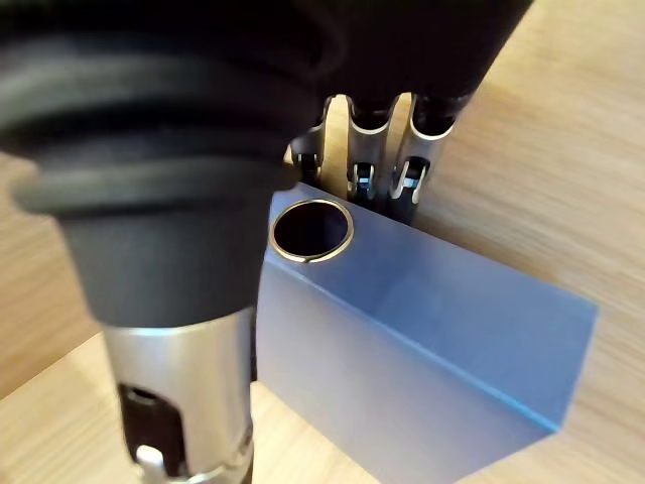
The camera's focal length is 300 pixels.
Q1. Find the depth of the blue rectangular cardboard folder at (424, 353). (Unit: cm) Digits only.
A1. 8.8

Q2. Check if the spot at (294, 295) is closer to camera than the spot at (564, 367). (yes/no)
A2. No

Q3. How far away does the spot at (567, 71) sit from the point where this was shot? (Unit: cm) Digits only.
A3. 7.8

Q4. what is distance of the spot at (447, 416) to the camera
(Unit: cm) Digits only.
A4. 10.4

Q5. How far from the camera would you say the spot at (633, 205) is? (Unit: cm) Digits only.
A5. 8.4

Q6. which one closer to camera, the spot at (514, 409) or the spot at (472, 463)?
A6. spot at (514, 409)

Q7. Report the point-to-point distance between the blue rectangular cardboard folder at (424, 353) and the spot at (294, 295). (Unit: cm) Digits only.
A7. 5.3

